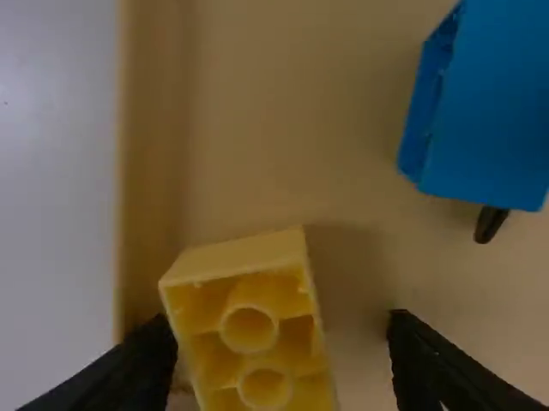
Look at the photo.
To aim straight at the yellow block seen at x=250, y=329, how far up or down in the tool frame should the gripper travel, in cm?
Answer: 1.3 centimeters up
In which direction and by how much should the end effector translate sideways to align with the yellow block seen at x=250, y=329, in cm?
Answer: 0.8 centimeters left
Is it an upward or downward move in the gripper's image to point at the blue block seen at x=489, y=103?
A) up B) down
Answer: A)
